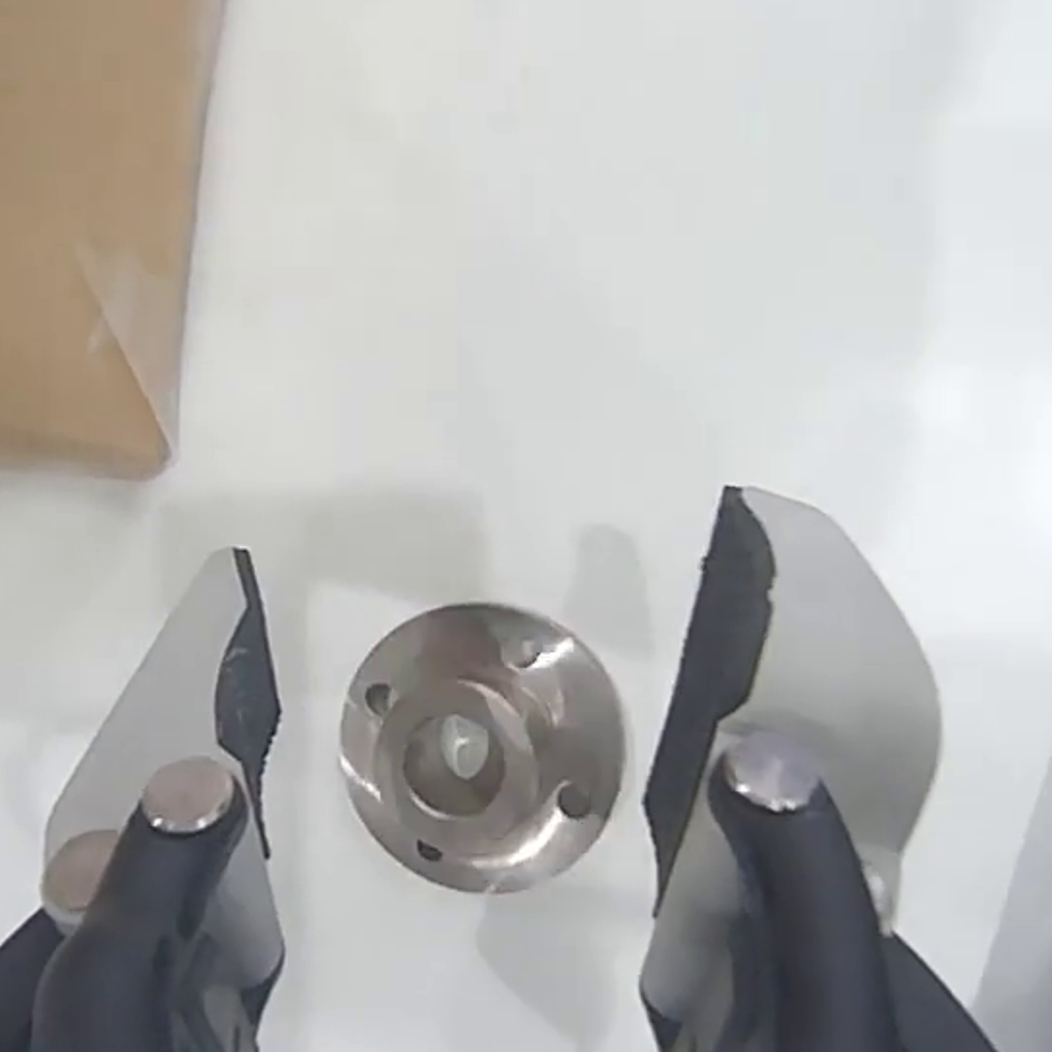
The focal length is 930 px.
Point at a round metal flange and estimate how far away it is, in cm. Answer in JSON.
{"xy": [481, 722], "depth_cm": 17.7}
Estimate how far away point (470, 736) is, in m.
0.178
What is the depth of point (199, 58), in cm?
19.1
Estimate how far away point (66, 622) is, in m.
0.214
